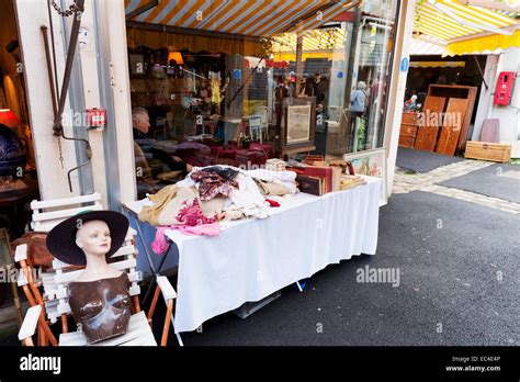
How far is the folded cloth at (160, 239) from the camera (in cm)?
246.3
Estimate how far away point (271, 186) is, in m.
3.135
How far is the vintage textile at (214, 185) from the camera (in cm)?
274.2
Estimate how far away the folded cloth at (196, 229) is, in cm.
240.6
